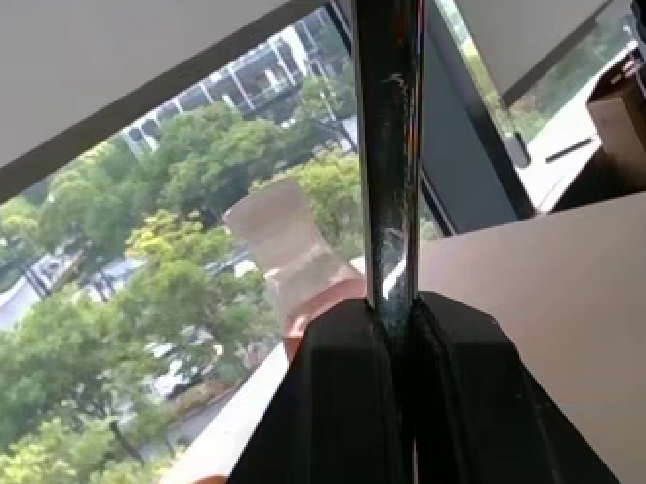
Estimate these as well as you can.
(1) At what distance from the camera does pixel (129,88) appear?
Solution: roughly 76.3 centimeters
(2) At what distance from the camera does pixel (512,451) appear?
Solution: roughly 6.7 centimeters
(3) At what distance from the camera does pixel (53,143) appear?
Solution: roughly 73.4 centimeters
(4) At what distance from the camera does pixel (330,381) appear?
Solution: roughly 7.6 centimeters
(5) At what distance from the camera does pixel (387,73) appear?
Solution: roughly 9.2 centimeters
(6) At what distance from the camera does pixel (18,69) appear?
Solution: roughly 68.8 centimeters
